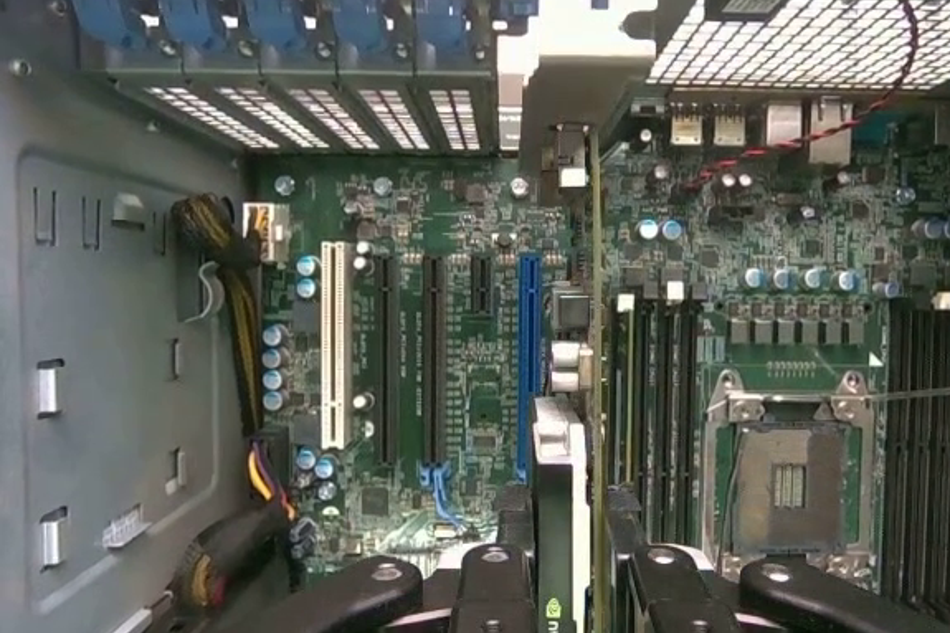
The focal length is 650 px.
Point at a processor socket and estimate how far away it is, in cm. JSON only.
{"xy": [792, 481], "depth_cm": 28.4}
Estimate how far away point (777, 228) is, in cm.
28.2
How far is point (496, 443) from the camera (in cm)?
28.1
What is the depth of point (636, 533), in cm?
12.5
